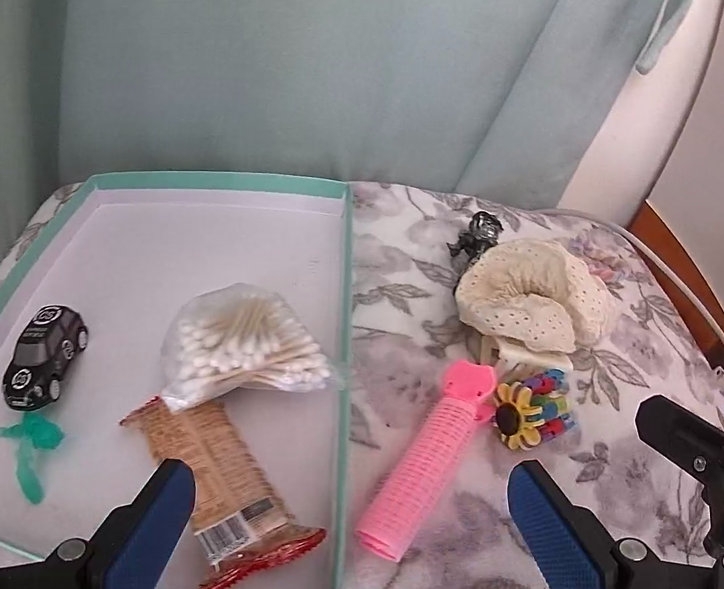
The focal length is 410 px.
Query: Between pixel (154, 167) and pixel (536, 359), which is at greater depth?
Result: Pixel (154, 167)
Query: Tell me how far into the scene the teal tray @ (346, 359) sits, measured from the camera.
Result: Roughly 0.198 metres
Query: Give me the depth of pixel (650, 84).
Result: Roughly 0.323 metres
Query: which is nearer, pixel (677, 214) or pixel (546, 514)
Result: Pixel (546, 514)
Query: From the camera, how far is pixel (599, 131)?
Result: Roughly 0.376 metres
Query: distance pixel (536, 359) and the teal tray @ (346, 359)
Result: Roughly 0.106 metres
